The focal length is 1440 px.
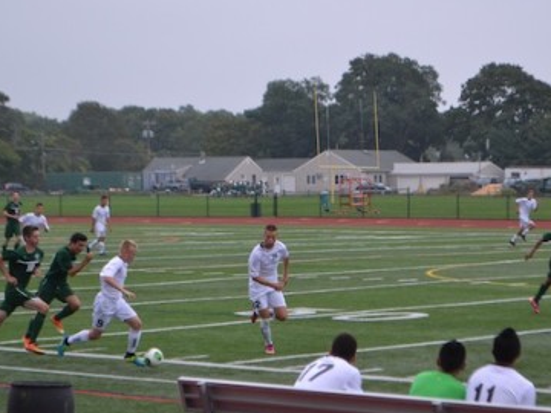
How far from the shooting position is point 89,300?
2951 cm

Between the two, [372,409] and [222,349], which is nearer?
[372,409]

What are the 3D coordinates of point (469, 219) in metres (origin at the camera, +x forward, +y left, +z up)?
(69.95, -9.40, -0.63)

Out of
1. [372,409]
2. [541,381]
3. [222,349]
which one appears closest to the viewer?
[372,409]

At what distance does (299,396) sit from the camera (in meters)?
10.3

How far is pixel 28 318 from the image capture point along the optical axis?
2662 centimetres

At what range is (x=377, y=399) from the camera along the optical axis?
9904mm

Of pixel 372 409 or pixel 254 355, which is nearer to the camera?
pixel 372 409

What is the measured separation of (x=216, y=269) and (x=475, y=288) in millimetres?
8690

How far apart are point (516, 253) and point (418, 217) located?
2810 cm

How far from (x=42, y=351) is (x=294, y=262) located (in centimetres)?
1962

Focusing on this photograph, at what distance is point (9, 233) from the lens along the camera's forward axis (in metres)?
42.2

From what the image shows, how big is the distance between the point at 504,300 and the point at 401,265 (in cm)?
1031

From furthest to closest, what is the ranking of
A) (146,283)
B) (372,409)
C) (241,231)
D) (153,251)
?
(241,231) > (153,251) > (146,283) > (372,409)

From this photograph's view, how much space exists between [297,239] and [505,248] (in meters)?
9.32

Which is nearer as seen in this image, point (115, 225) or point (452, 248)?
point (452, 248)

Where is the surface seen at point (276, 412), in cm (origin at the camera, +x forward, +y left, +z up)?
(1048, -1, -149)

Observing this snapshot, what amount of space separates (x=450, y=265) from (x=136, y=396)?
22.7 meters

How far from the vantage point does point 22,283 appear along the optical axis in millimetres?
21455

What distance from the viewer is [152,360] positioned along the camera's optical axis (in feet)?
62.7

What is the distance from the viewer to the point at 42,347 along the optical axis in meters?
21.8

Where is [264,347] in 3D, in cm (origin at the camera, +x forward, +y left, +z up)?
(2122, 17, -208)

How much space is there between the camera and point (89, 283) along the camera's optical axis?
111 ft
